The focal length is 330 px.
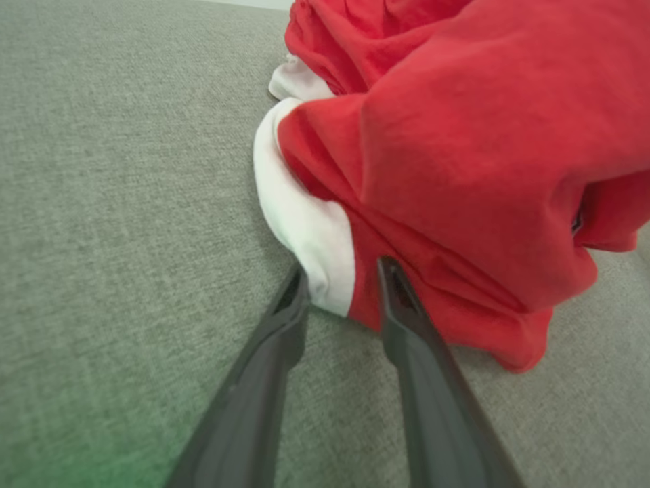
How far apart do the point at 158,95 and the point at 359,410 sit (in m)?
0.15

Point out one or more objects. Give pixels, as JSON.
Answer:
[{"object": "garment", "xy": [481, 149]}]

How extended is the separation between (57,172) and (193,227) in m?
0.04

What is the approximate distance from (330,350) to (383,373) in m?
0.02

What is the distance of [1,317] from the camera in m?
0.07

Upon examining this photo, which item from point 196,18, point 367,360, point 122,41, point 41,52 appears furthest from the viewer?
point 196,18

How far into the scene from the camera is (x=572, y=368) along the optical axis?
137 millimetres

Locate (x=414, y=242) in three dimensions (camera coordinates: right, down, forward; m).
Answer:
(0.030, 0.000, 0.108)

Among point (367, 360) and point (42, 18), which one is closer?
point (367, 360)

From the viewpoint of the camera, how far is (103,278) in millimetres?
88

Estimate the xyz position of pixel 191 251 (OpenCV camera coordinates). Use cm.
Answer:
(-4.1, 0.2, 10.1)

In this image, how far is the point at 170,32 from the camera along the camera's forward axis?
0.19 m

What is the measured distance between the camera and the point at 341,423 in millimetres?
89

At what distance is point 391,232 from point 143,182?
0.08 metres

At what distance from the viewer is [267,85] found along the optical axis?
180 millimetres

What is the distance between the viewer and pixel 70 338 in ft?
0.25

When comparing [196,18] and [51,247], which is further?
[196,18]

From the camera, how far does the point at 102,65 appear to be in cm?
14.4
